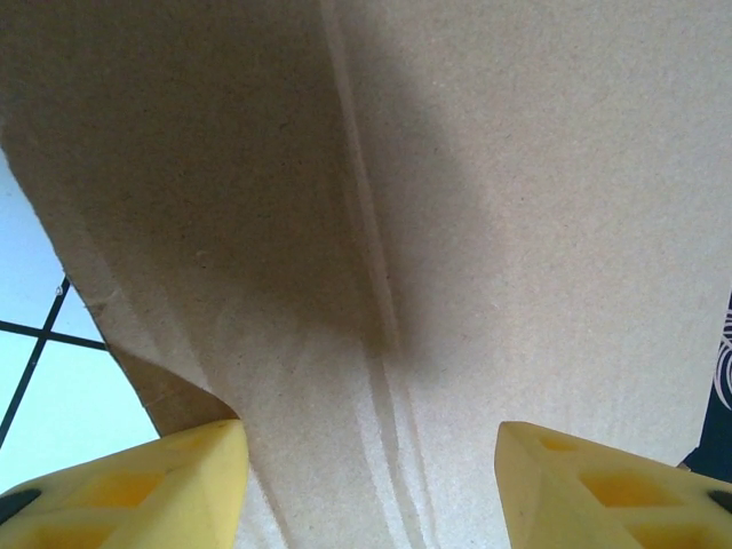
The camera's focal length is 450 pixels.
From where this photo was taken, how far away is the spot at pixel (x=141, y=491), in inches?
~2.8 inches
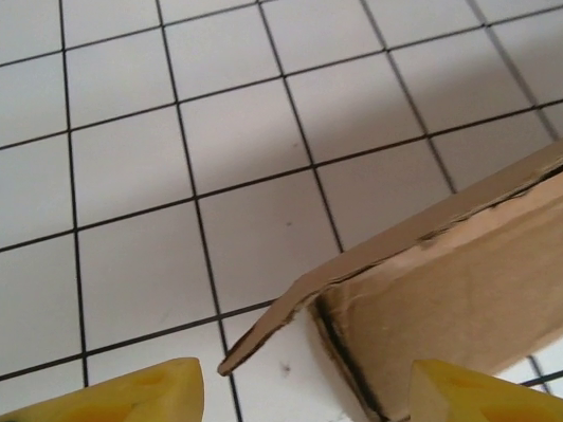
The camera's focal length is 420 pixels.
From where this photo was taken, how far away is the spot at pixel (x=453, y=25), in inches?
~15.6 inches
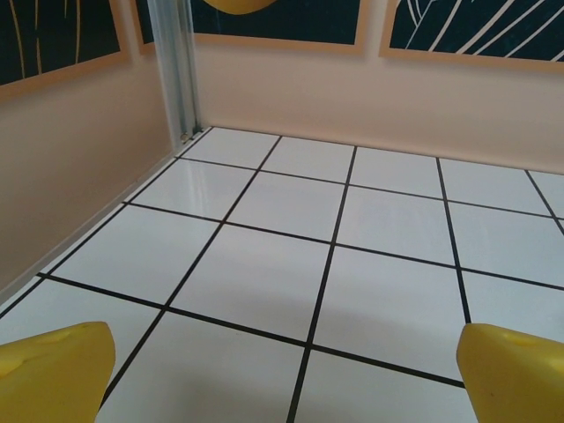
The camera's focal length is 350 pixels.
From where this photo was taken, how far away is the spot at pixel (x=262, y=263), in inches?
~10.7 inches
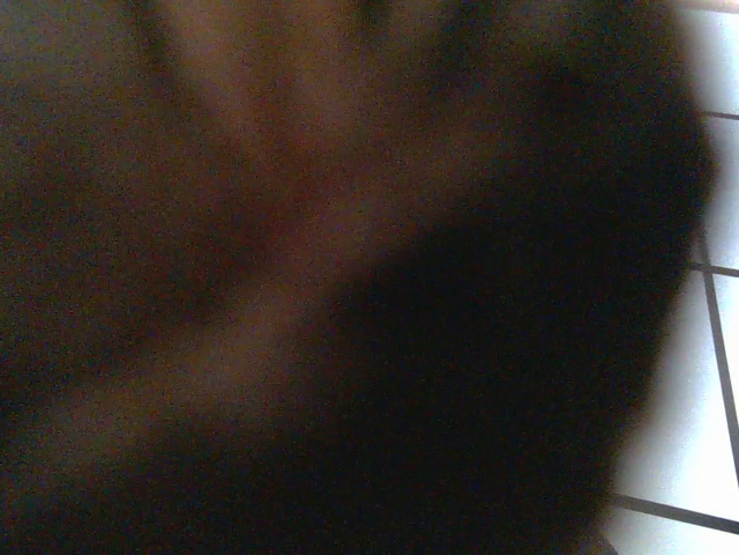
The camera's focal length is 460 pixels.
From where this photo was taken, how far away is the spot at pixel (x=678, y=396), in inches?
~6.5 inches
